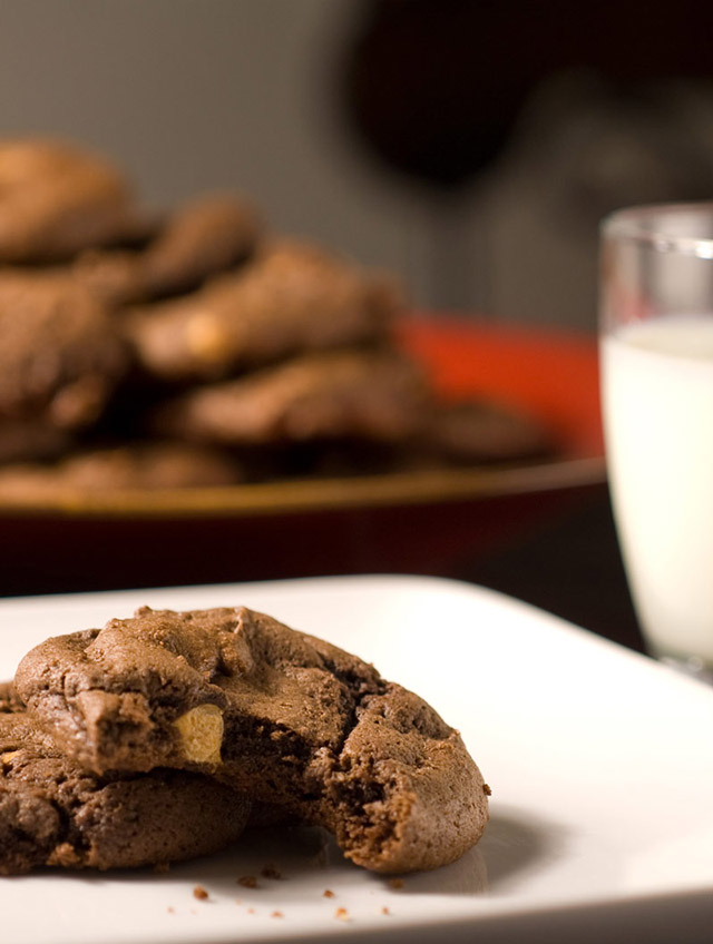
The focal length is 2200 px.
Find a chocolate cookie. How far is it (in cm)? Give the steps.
Pixel: (265, 728)
Endpoints: (38, 648), (486, 805)
Apparent size = sqrt((486 - 38)^2 + (805 - 648)^2) = 475 px
True size: about 7.2 cm
Depth = focal length * true size / apparent size = 2200 * 7.2 / 475 = 33.3 cm
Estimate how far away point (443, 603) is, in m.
0.437
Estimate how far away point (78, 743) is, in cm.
32.5
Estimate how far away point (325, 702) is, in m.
0.347
